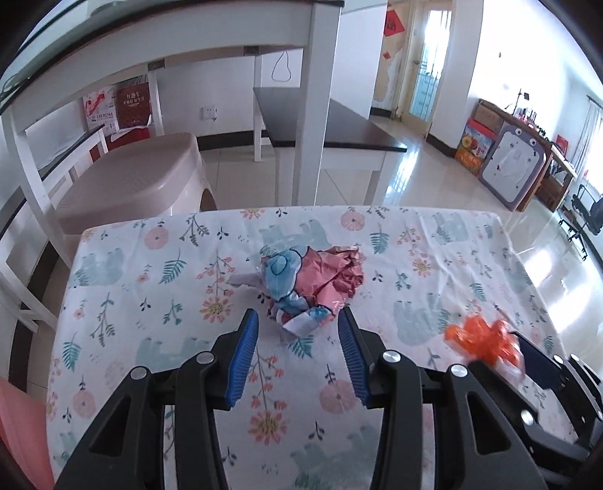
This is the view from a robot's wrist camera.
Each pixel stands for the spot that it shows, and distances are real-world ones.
Distance of pixel <292, 451> relative to pixel <158, 88>? Round it. -> Approximately 65 inches.
I need the actual distance from pixel <442, 129> to the crumpled wrapper at <317, 285>, not the on-screen one. Round it. -> Estimated: 100 inches.
